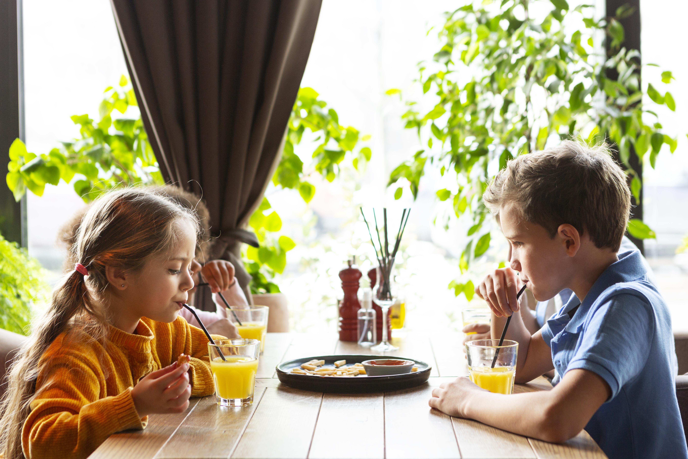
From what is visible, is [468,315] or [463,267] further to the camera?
[463,267]

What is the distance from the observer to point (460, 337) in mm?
1984

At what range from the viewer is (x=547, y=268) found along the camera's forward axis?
4.15 ft

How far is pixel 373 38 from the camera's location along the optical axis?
10.7ft

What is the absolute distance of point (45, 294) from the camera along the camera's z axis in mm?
2729

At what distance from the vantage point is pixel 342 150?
2.86 m

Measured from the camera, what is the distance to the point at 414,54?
128 inches

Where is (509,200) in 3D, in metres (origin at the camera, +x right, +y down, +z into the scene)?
(0.36, -0.06, 1.31)

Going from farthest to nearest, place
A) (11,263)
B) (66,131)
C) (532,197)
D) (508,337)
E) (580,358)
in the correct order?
(66,131), (11,263), (508,337), (532,197), (580,358)

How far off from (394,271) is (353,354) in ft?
5.40

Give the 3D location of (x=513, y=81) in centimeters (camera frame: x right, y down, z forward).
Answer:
(74, -64, 261)

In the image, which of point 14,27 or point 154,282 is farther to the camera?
point 14,27

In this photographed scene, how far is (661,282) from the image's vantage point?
3215 millimetres

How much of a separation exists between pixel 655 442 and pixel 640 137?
1.72 meters

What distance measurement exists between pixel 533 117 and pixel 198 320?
1.96m

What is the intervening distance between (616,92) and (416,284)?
4.61ft

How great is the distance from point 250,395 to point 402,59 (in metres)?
2.46

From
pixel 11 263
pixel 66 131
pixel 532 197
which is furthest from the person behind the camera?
pixel 66 131

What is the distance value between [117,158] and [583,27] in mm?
2411

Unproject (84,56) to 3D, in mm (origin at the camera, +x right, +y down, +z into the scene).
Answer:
(-1389, -923, 3197)

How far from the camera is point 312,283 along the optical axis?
3.33 m

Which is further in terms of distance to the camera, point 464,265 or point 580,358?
point 464,265

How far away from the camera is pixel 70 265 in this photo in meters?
1.56
